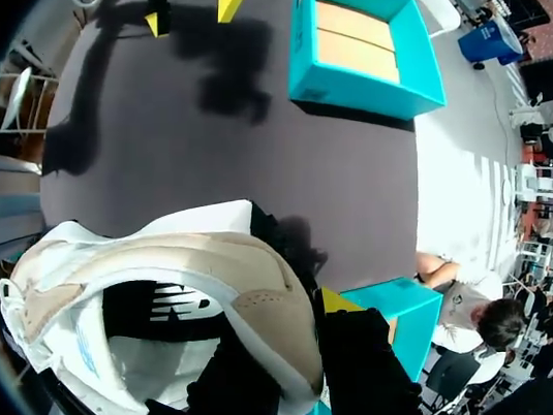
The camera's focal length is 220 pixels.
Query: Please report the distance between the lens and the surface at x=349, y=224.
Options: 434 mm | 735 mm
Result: 434 mm
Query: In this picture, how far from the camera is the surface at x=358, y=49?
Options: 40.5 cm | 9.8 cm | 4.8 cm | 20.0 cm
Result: 40.5 cm
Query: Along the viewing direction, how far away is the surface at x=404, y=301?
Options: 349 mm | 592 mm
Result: 349 mm
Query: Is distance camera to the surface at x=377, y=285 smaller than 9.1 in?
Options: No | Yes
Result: No
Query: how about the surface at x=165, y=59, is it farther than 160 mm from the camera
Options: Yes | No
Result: Yes
